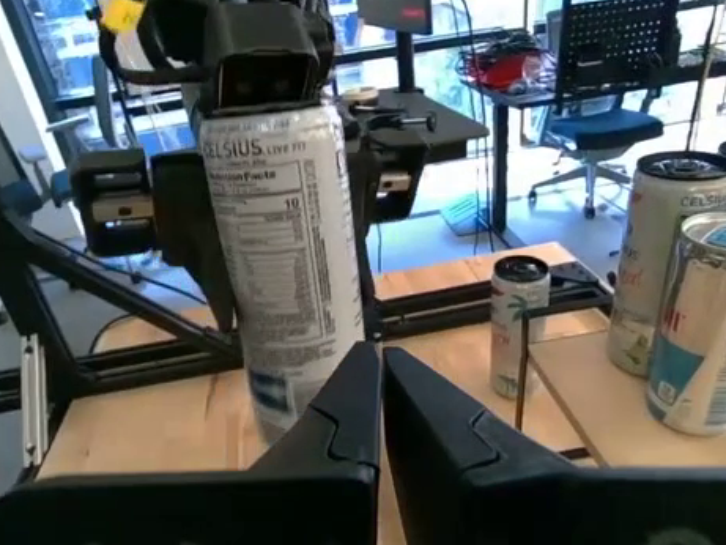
<question>Does the point at column 441, row 233 lie farther from the camera than the point at column 465, row 273? (Y/N)</question>
<answer>Y</answer>
<question>i need the depth for the point at column 129, row 117
(Unit: millimeters)</question>
<answer>2984</answer>
<question>Can you tell how far the point at column 55, row 244 is from the camera (millimeters)?</question>
<answer>581</answer>
<question>Depth check: which is nearer the camera, the point at column 378, row 18 or the point at column 375, row 325?</question>
<answer>point at column 375, row 325</answer>
<question>Distance of the point at column 172, row 385 from camera < 400 millimeters? (Y/N)</question>
<answer>N</answer>
